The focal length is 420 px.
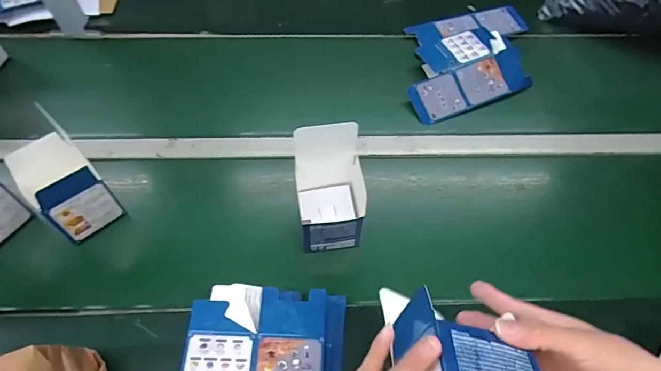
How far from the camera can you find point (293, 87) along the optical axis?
85.4 centimetres

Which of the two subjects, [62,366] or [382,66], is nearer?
[62,366]

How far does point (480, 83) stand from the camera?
2.438ft

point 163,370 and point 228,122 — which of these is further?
point 228,122

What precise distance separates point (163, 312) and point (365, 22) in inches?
28.43

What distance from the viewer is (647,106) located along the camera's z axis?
3.016 feet

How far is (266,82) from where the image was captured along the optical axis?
0.854m

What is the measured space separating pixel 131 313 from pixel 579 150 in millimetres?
750

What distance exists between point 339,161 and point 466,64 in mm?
354

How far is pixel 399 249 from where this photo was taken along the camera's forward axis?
25.93 inches

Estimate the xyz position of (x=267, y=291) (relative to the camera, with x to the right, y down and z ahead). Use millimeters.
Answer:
(-78, 132, 519)

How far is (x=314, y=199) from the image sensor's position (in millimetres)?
583

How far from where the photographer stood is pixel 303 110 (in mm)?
866

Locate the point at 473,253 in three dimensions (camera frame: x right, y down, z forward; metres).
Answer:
(0.228, 0.109, 0.669)

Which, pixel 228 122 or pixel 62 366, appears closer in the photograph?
pixel 62 366

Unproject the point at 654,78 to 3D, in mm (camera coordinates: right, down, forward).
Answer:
(675, -224, 874)

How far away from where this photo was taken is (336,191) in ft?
1.931

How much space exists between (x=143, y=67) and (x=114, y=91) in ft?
0.234

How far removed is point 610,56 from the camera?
88.7 cm

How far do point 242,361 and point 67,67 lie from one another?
2.136 ft

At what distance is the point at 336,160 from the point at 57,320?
1.359 feet

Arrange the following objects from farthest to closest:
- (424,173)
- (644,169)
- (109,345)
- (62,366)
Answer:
(644,169), (424,173), (109,345), (62,366)

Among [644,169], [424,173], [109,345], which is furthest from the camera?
[644,169]
